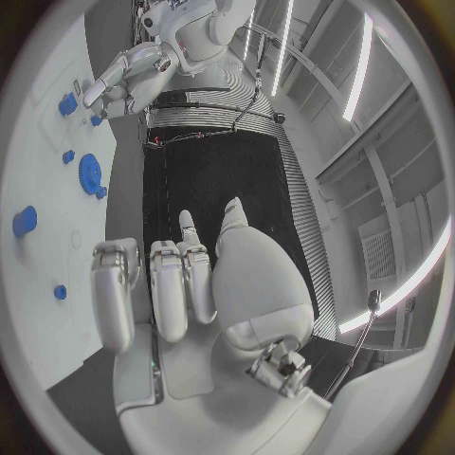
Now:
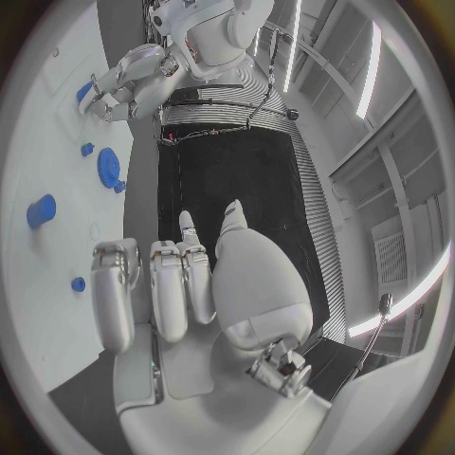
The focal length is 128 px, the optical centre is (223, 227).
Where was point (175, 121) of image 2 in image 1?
[162, 124]
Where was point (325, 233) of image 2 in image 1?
[312, 234]
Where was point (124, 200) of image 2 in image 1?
[106, 206]
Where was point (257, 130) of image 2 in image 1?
[243, 133]
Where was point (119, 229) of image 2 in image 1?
[101, 236]
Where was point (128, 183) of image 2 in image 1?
[110, 189]
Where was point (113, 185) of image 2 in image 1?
[94, 191]
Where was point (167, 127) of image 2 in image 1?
[153, 130]
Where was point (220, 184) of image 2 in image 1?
[206, 187]
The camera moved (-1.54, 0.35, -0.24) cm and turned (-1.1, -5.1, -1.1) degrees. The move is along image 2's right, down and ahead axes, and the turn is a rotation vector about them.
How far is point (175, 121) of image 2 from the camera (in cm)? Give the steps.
In image 1: (162, 124)
Lens distortion: too large to triangulate
Estimated depth ≈ 93.0 cm
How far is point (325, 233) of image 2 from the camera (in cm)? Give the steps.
In image 1: (312, 234)
Lens distortion: too large to triangulate
Estimated depth ≈ 122.6 cm
